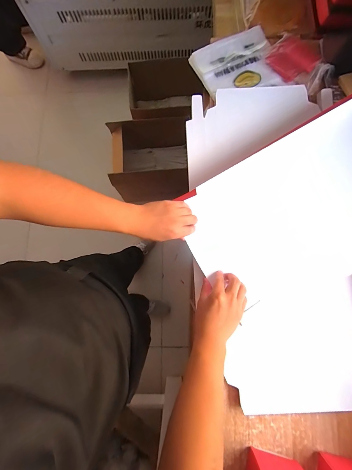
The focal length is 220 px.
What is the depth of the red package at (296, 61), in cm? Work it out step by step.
Endpoints: (318, 44), (283, 80)
Real size ≈ 12.4 cm
Apparent size = √((318 − 283)² + (80 − 44)²) = 50 px
Distance = focal length × real size / apparent size = 220 × 12.4 / 50 = 54.6 cm
